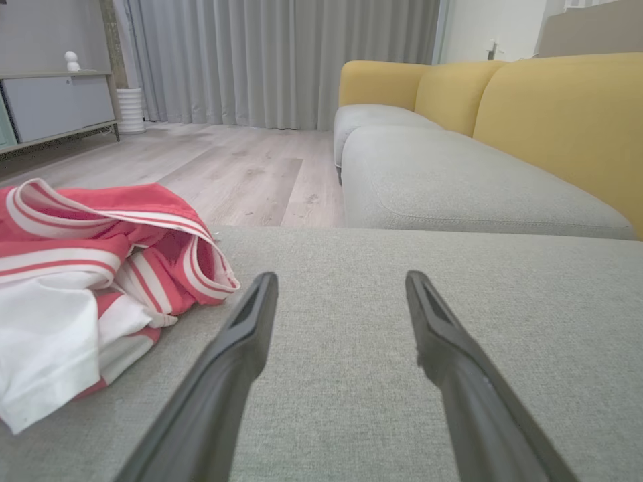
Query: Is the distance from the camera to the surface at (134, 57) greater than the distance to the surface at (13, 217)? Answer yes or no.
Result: Yes.
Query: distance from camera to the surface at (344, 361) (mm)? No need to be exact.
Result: Looks like 222 millimeters.
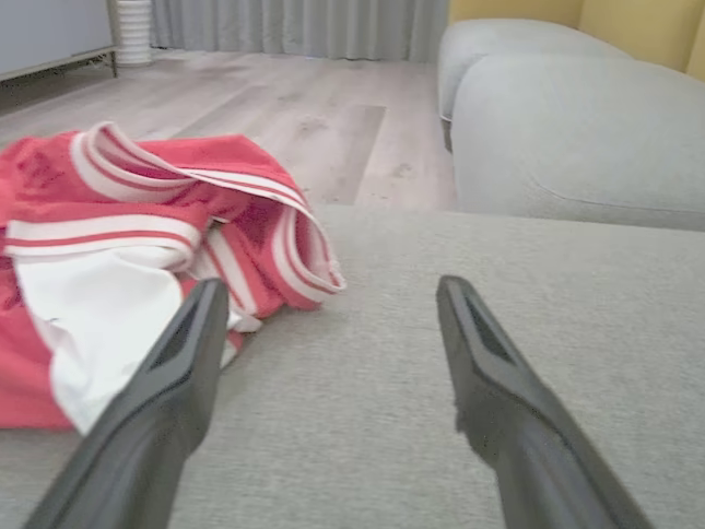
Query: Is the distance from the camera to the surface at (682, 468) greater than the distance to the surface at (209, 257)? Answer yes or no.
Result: No.
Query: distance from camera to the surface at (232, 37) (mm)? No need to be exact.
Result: Looks like 3611 millimeters.
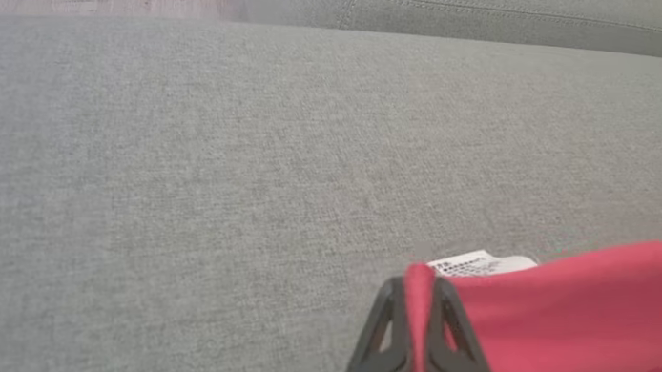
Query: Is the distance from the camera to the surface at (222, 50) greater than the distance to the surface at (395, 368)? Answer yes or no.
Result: Yes.
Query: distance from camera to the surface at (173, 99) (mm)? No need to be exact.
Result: Looks like 238 millimeters.
